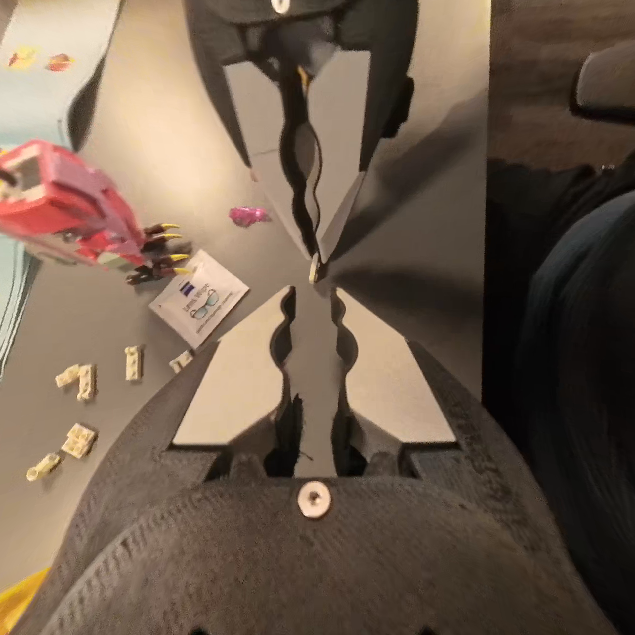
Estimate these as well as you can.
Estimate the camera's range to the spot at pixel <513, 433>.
20.7 centimeters

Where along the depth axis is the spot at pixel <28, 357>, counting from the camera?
19.6 centimeters

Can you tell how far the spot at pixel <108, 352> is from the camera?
19.0 centimeters

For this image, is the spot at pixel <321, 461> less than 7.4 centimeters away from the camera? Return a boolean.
False

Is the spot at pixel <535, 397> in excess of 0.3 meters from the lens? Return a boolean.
False

